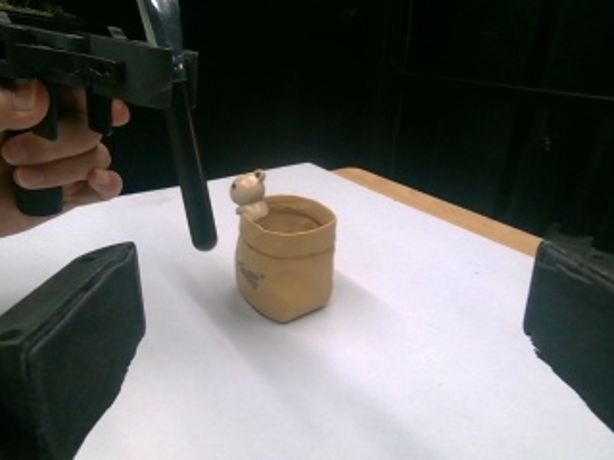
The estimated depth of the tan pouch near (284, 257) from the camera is 30cm.
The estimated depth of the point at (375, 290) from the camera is 37cm.
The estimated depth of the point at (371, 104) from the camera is 147cm.
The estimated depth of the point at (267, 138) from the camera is 127cm.
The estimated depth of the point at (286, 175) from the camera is 66cm.
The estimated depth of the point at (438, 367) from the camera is 29cm.
